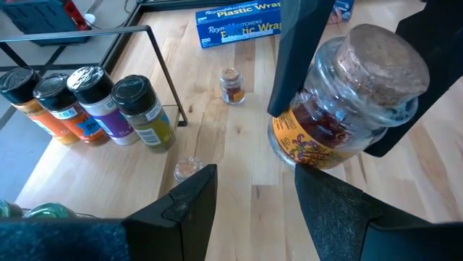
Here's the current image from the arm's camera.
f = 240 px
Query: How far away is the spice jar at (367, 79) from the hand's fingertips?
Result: 6.1 cm
